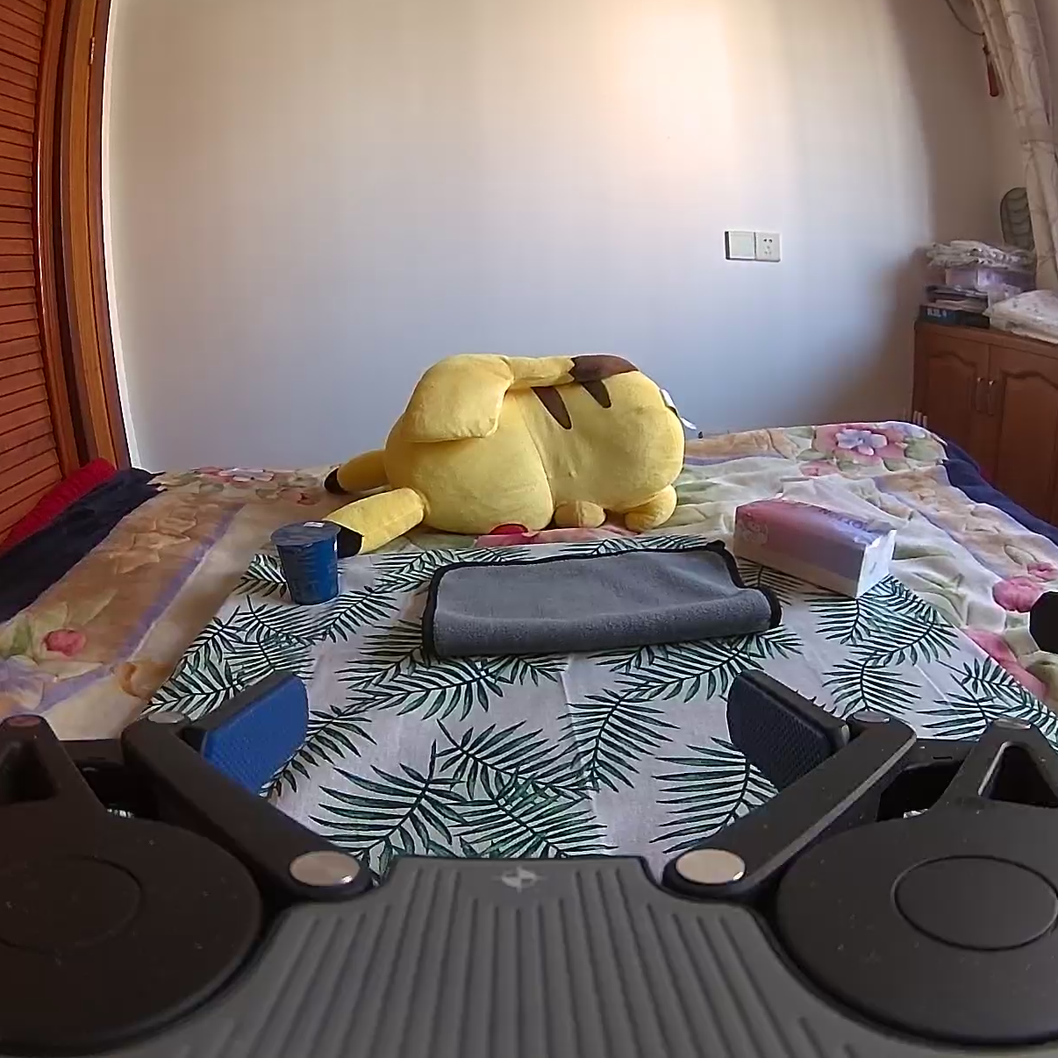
* **longest side of the small blue cup:** 7.8cm
* **depth to the yellow plush toy:** 77.4cm
* **distance between the tissue box located at [839, 553] and the yellow plush toy located at [494, 442]:** 41.2cm
